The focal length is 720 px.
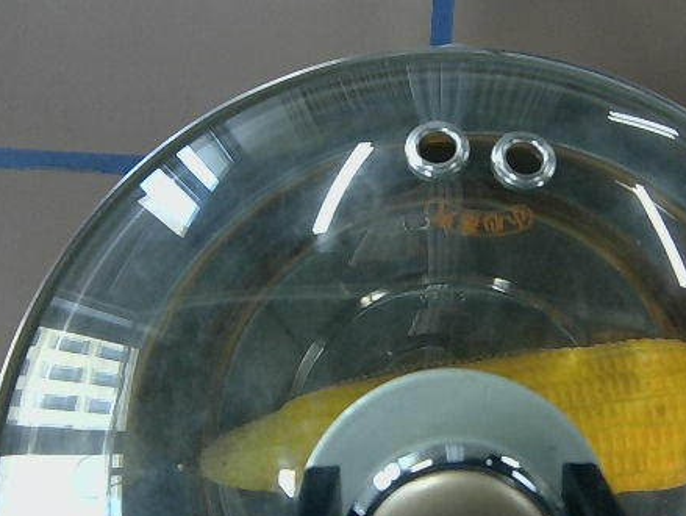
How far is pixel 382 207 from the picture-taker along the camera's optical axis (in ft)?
0.81

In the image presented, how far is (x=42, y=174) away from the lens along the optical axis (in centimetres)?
35.6

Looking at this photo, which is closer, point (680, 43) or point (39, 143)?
point (680, 43)

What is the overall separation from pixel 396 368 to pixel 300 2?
0.601 ft

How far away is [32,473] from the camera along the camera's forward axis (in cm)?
20.4

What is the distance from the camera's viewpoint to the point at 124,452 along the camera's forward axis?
0.22 metres

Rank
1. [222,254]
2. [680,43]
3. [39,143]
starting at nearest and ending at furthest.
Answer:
[222,254] → [680,43] → [39,143]

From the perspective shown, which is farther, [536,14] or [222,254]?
[536,14]

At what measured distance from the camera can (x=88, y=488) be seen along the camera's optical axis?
0.703 feet

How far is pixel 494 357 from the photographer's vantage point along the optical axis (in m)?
0.25

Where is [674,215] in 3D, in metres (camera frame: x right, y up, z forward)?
(0.099, 0.013, 0.209)

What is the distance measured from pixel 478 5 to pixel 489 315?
0.508ft

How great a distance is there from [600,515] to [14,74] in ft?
1.11

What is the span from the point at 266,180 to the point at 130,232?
0.138ft

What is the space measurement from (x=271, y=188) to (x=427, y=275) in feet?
0.27

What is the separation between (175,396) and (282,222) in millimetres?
64

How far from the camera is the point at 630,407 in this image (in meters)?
0.23

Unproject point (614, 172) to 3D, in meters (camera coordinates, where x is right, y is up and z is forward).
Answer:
(0.082, 0.026, 0.211)

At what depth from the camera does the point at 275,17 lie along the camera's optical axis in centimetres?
34.9

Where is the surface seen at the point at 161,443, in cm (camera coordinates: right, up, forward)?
(-5.6, -5.7, 23.1)

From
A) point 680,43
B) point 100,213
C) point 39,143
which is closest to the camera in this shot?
point 100,213

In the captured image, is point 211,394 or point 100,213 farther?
point 211,394

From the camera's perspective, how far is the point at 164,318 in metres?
0.23
